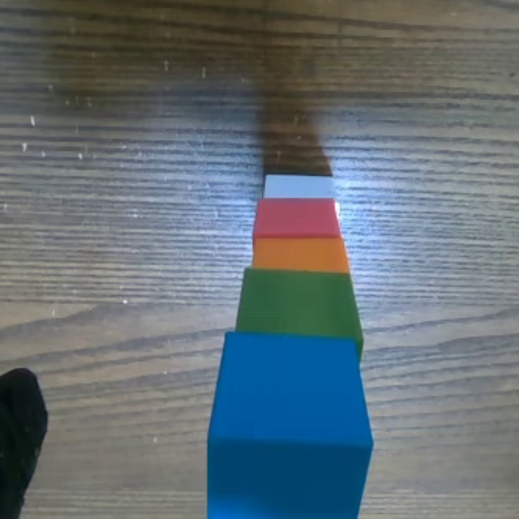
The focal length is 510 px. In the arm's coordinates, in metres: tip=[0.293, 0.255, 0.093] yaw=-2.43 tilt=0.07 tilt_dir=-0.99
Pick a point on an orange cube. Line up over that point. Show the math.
Orange cube: pixel (307, 254)
Where the gripper would land: (292, 206)
Gap right in the picture: about 0.004 m
Gap up in the picture: about 0.008 m (as if seen from straight overhead; perspective puts the point's pixel below the landing spot)
Picture right, in the arm's axes = (cos(yaw), sin(yaw)) = (cos(-2.43), sin(-2.43)) = (-0.757, -0.653)
Picture up, in the arm's axes = (-sin(yaw), cos(yaw)) = (0.653, -0.757)
Move = gap right * picture right + gap up * picture up = 0.004 * (-0.757, -0.653) + 0.008 * (0.653, -0.757) = (0.002, -0.009) m
New position = tip + move = (0.293, 0.255) + (0.002, -0.009) = (0.295, 0.246) m
Length of the move = sqrt(0.002^2 + (-0.009)^2) = 0.009 m
Lined up already (within 0.02 m)? 0.009 < 0.02, so yes
